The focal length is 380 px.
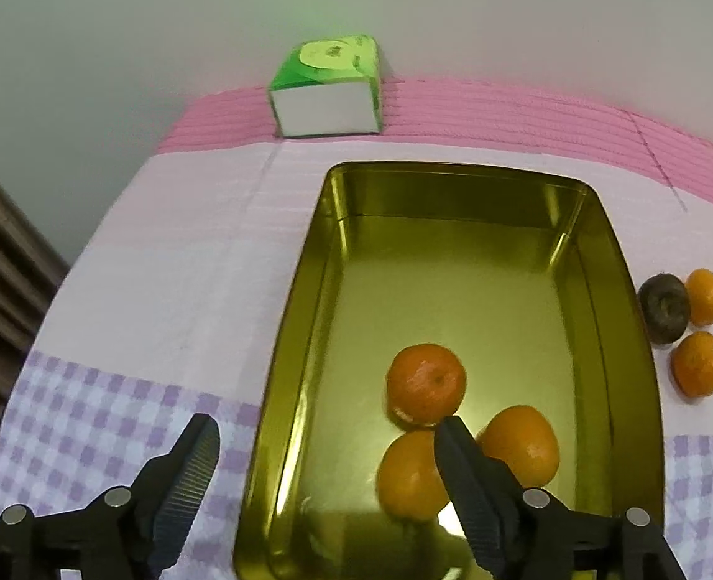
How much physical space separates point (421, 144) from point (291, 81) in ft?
0.42

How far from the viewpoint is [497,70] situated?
1.209 ft

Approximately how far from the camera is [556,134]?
12.77 inches

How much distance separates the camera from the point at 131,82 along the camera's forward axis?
1.377ft

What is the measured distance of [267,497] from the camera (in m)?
0.14

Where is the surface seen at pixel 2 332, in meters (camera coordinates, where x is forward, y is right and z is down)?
(0.637, -0.873, 0.086)

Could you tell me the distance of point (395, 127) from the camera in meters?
0.34

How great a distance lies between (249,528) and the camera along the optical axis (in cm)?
12.2

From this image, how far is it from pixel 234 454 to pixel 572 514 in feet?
0.54

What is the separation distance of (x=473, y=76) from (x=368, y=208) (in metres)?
0.27

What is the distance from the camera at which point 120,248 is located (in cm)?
28.1

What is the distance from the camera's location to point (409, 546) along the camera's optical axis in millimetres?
145

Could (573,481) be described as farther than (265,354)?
No

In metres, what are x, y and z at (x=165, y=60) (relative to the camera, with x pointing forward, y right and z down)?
(0.396, -0.245, -0.314)

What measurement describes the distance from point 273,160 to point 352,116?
0.269ft

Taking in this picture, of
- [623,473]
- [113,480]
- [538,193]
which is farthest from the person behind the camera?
[538,193]

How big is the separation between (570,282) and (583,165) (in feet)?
0.48

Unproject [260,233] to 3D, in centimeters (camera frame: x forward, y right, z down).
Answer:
(26.9, -6.9, -4.1)

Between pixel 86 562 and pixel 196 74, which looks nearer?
pixel 86 562

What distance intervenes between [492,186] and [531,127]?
6.66 inches

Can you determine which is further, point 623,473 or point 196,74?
point 196,74

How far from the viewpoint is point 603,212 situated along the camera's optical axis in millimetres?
191

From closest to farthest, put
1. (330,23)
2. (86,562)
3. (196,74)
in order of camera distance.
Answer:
(86,562)
(330,23)
(196,74)
